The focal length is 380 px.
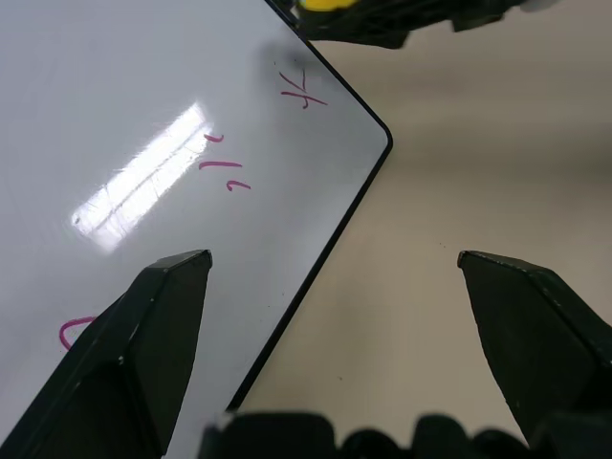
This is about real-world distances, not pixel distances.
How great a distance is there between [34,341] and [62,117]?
92mm

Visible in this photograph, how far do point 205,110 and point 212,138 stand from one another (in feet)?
0.053

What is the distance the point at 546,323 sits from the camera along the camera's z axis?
0.224 ft

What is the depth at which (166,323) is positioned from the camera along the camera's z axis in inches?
2.79

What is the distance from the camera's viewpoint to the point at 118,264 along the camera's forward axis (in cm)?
15.5

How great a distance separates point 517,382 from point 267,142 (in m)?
0.174

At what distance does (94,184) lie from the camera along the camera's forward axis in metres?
0.158

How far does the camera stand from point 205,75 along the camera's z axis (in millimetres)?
205

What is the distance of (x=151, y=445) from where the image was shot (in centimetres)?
6.6

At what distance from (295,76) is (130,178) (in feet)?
0.423

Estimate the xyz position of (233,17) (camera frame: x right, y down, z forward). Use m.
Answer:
(-0.044, -0.130, 0.228)

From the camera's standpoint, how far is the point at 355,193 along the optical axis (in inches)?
9.63

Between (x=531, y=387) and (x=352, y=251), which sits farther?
(x=352, y=251)

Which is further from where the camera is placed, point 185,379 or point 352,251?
point 352,251

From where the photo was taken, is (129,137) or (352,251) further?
(352,251)

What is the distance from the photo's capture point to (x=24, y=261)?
13.7 centimetres

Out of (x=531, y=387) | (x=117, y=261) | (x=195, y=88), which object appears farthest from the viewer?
(x=195, y=88)

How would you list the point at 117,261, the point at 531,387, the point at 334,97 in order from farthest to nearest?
the point at 334,97
the point at 117,261
the point at 531,387

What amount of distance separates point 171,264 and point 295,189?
0.460 ft

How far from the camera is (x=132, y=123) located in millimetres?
175

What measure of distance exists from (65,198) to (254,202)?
0.086 meters

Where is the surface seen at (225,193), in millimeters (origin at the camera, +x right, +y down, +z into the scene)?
(-41, -19, 192)

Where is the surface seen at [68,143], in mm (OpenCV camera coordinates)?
(-99, -37, 157)
